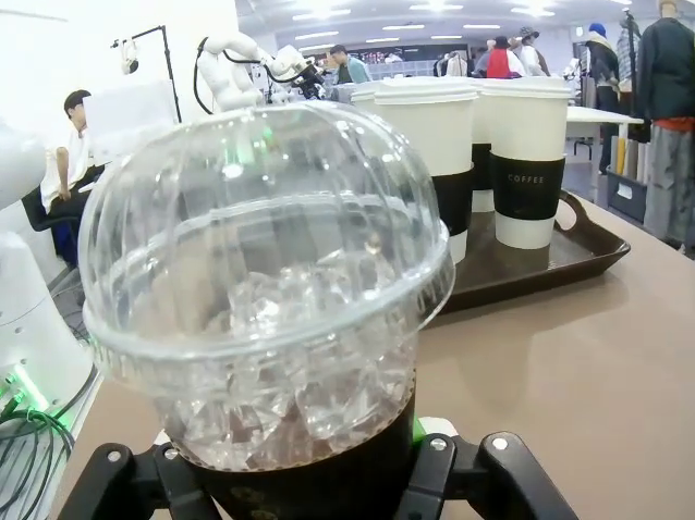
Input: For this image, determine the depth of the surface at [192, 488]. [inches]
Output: 3.2 inches.
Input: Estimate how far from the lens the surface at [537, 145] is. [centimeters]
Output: 31.0 centimeters.
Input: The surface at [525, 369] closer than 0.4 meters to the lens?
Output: Yes.
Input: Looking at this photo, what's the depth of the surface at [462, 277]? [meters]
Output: 0.350 meters.
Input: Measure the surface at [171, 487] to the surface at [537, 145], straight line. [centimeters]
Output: 34.8 centimeters.
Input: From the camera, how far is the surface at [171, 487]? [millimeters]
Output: 81 millimeters.
